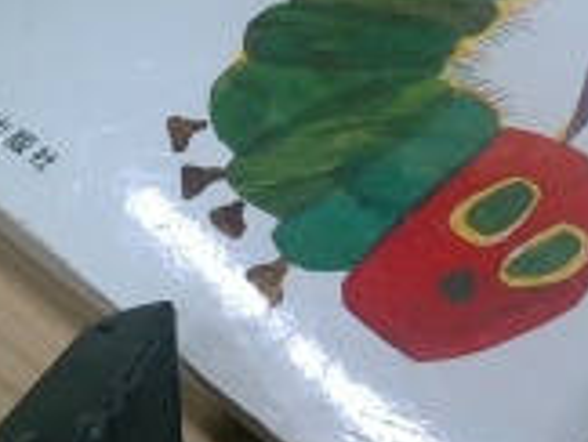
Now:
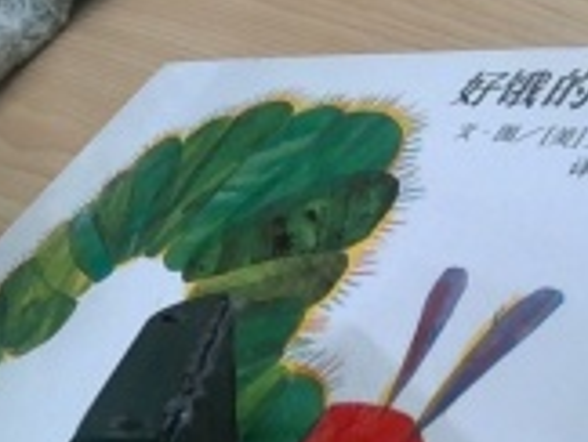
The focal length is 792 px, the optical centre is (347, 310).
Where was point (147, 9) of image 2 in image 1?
out of view
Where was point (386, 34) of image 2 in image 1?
out of view
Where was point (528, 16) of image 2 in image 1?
out of view
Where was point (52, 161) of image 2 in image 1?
out of view
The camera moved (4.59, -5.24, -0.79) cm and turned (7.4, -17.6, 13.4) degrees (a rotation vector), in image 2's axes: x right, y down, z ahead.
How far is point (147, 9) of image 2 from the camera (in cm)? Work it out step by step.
In image 1: out of view, so can't triangulate
Estimated depth ≈ 29.5 cm
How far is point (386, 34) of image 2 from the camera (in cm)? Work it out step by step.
In image 1: out of view, so can't triangulate
Estimated depth ≈ 21.9 cm
